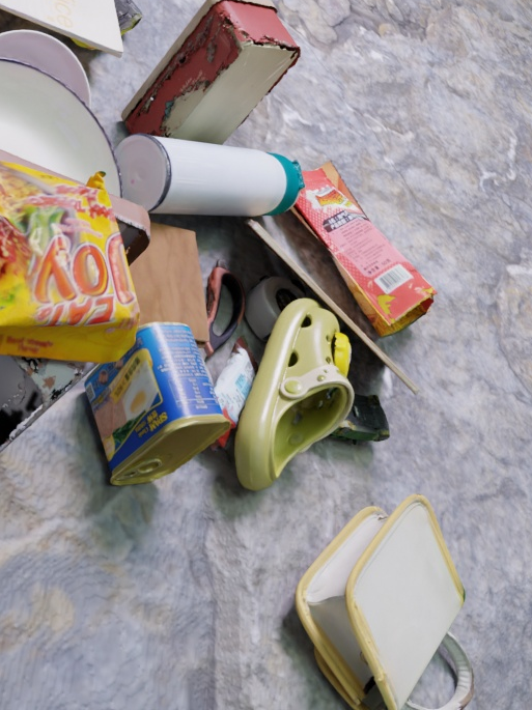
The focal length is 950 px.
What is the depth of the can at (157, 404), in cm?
68.8
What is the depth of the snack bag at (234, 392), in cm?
77.9
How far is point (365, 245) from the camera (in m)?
0.968
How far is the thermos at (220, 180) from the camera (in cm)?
87.8
